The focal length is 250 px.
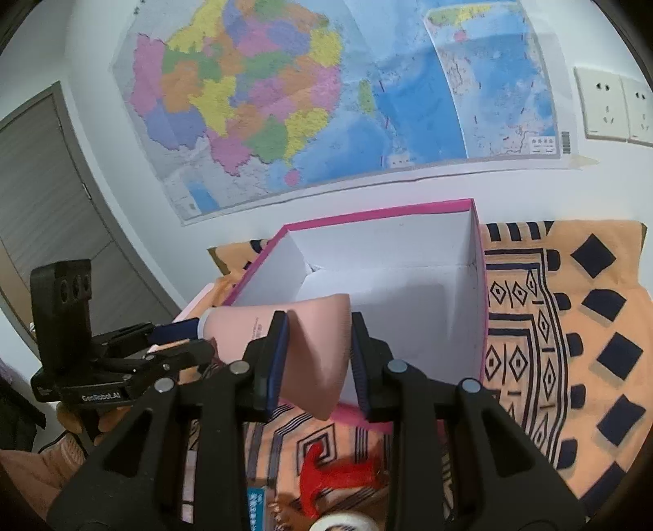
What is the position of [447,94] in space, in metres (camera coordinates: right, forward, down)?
(0.149, 0.215, -0.185)

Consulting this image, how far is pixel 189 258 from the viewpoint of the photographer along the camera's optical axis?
898mm

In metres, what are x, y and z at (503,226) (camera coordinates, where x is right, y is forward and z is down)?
(0.241, 0.259, -0.039)

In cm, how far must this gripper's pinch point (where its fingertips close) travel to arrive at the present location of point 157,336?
16.9

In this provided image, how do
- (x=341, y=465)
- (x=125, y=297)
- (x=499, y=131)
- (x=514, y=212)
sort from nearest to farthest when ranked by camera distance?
(x=341, y=465) → (x=499, y=131) → (x=514, y=212) → (x=125, y=297)

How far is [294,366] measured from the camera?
116mm

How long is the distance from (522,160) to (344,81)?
0.243 m

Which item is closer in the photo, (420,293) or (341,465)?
(341,465)

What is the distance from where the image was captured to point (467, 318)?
0.823 feet

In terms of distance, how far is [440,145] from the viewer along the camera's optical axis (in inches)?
10.29

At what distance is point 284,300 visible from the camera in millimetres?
403

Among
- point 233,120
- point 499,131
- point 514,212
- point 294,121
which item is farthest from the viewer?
point 233,120

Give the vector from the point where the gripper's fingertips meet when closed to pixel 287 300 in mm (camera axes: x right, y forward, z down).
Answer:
(-51, 279, 36)

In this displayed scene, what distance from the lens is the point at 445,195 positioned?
300 millimetres

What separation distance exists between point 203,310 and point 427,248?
1.552ft

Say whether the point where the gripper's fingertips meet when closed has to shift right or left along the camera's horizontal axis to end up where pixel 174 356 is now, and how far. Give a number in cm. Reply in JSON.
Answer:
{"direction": "left", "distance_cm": 10.0}

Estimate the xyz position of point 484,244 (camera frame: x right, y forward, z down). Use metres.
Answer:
(0.220, 0.280, -0.016)

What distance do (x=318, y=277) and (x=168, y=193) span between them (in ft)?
1.868

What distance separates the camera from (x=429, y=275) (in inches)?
12.94

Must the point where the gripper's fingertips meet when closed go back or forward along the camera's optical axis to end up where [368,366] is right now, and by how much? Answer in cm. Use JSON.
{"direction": "back", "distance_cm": 5.0}

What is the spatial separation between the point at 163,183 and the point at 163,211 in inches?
6.07

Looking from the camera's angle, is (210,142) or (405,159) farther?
(210,142)

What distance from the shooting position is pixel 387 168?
319 millimetres

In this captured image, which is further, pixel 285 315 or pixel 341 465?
pixel 341 465

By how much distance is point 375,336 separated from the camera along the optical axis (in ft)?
0.977

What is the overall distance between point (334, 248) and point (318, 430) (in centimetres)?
26.7

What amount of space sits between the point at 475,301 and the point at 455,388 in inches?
9.62
